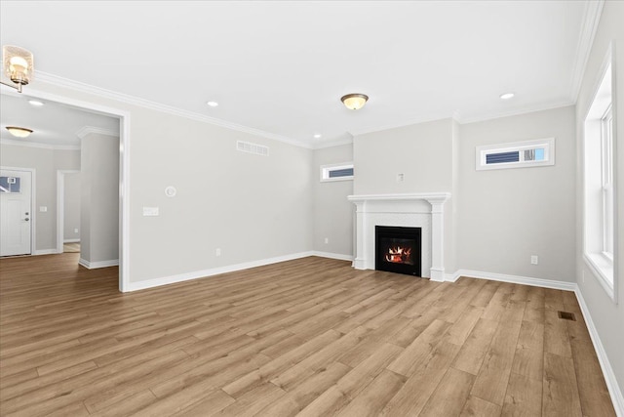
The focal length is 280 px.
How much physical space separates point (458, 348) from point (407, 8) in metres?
2.85

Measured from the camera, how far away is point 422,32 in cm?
256

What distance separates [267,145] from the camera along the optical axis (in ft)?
19.9

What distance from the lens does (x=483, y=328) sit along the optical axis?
2.79 metres

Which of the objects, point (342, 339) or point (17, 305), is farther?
point (17, 305)

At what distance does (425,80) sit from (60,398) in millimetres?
4457

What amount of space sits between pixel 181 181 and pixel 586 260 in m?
5.42

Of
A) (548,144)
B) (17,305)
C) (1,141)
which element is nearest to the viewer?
(17,305)

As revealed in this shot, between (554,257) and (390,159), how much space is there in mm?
2940

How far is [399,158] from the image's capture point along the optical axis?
5.24 m

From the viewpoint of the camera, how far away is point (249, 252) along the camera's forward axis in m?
5.66

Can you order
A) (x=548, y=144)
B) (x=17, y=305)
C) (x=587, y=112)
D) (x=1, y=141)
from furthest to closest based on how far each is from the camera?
1. (x=1, y=141)
2. (x=548, y=144)
3. (x=17, y=305)
4. (x=587, y=112)

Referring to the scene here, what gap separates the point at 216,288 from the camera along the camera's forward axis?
13.7 ft

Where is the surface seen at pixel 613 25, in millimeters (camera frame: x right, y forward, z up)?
(1966, 1822, 1188)

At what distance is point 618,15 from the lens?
1696mm

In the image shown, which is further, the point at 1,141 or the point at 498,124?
the point at 1,141

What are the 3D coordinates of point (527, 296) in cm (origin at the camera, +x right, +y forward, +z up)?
(294, 381, -119)

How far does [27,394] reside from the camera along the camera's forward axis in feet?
5.87

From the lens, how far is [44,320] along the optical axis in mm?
2980

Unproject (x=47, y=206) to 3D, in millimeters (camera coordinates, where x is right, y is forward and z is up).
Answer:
(-7094, 7496, 52)

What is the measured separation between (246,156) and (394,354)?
4506 millimetres

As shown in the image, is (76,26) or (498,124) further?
(498,124)

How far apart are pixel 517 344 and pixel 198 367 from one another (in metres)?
2.69
